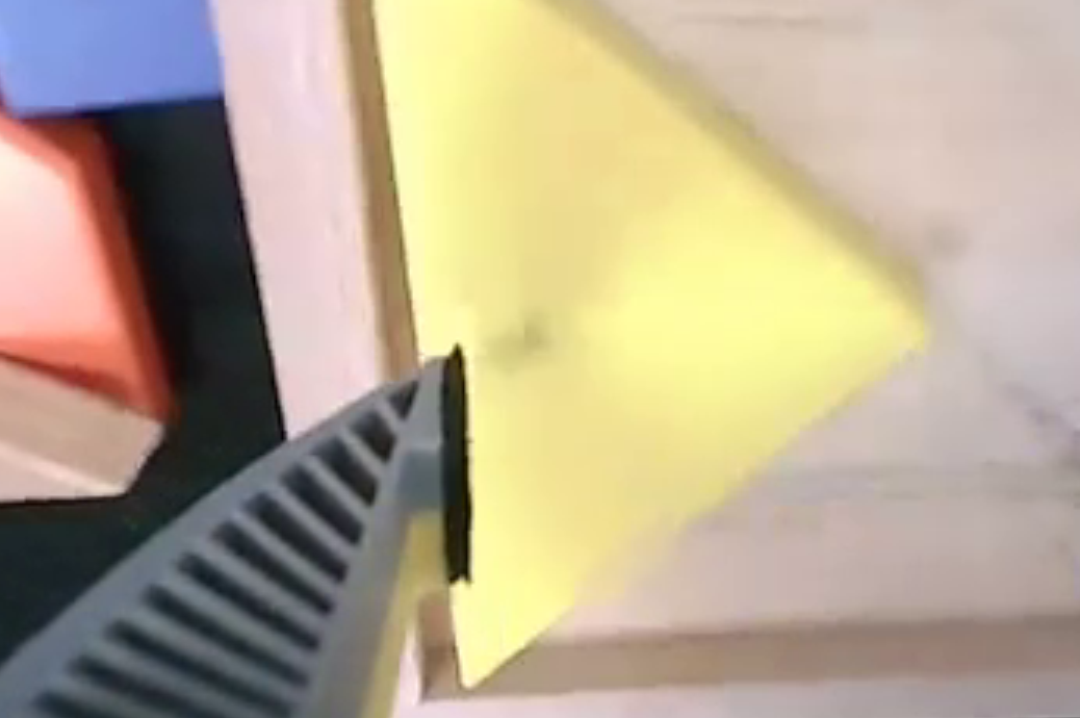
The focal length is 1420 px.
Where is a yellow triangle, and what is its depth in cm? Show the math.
Pixel: (603, 304)
Edge pixels: (402, 264), (818, 197)
Size in pixels = sqrt((818 - 402)^2 + (264 - 197)^2) = 421 px
Actual size: about 3.9 cm
Distance = focal length * actual size / size in pixels = 1420 * 3.9 / 421 = 13.2 cm
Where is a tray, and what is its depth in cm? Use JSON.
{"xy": [248, 82], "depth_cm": 12.1}
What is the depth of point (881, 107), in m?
0.13
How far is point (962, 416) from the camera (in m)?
0.15
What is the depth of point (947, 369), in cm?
14.6
